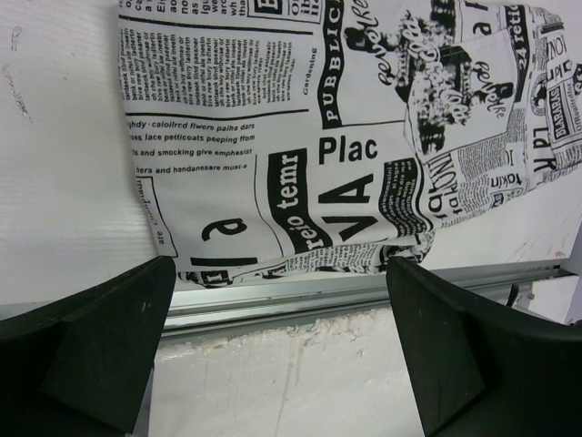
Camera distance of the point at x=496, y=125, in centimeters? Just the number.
36.5

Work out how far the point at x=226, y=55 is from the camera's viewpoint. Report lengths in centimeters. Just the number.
19.9

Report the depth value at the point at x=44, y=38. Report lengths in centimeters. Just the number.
17.9

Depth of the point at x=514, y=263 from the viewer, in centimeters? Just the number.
54.7

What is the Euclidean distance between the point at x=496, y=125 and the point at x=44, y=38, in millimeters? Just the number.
386

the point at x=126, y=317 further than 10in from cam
No

